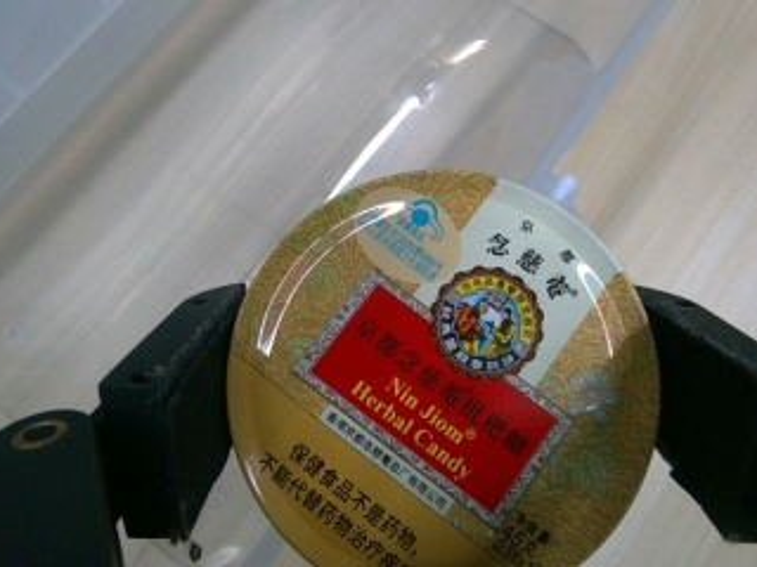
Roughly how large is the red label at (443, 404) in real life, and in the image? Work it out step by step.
True size: about 3.4 cm
Opposite edges: (344, 329), (523, 464)
Apparent size = sqrt((523 - 344)^2 + (464 - 329)^2) = 224 px
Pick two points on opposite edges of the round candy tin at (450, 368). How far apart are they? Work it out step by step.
True size: about 6.7 cm
Opposite edges: (230, 368), (656, 368)
Apparent size = 656 - 230 = 426 px
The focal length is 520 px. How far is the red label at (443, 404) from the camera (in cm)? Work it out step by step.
Distance from the camera = focal length * true size / apparent size = 520 * 3.4 / 224 = 7.9 cm
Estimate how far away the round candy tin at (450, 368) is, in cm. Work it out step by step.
Distance from the camera = focal length * true size / apparent size = 520 * 6.7 / 426 = 8.2 cm
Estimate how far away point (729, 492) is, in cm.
7.2
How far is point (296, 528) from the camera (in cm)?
7.9
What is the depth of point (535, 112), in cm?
25.2
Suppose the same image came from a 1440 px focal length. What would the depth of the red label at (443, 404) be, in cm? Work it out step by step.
Distance from the camera = focal length * true size / apparent size = 1440 * 3.4 / 224 = 21.9 cm
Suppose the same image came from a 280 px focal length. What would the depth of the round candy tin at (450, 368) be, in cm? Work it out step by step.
Distance from the camera = focal length * true size / apparent size = 280 * 6.7 / 426 = 4.4 cm
